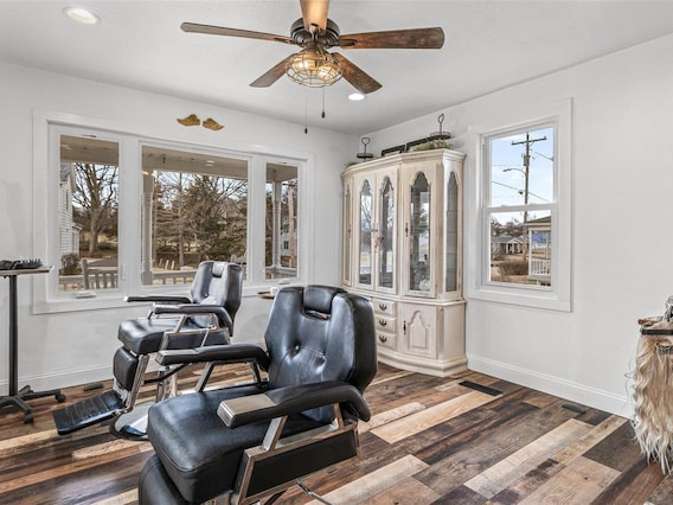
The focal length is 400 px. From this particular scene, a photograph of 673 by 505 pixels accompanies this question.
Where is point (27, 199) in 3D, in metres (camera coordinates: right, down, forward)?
(-2.35, -0.40, 2.97)

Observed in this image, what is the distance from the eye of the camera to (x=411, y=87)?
10.9 ft

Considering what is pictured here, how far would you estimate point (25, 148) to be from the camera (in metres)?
2.96

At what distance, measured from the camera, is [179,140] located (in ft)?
11.9

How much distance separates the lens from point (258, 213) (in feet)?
13.7

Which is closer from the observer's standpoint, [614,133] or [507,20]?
[507,20]

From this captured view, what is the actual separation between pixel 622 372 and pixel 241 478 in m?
2.71

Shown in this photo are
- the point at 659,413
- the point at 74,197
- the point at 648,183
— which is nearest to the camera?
the point at 659,413

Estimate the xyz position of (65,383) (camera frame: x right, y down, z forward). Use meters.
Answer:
(-2.16, 1.04, 3.13)

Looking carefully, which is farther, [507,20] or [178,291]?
[178,291]

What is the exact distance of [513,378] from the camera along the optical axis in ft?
11.1

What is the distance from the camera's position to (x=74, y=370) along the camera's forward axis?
3167mm

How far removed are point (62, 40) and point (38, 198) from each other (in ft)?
3.86

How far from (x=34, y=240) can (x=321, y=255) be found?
2.64m

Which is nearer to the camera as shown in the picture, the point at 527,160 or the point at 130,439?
the point at 130,439

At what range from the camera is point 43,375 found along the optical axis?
3.05 meters

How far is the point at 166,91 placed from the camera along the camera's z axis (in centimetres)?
342

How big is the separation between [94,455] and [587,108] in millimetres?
3894

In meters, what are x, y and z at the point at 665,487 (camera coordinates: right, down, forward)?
(1.59, 1.14, 1.94)

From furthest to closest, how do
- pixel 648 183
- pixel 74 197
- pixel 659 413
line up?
pixel 74 197 → pixel 648 183 → pixel 659 413

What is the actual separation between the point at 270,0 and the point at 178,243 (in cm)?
238

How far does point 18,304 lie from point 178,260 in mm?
1249

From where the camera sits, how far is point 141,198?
3.52 metres
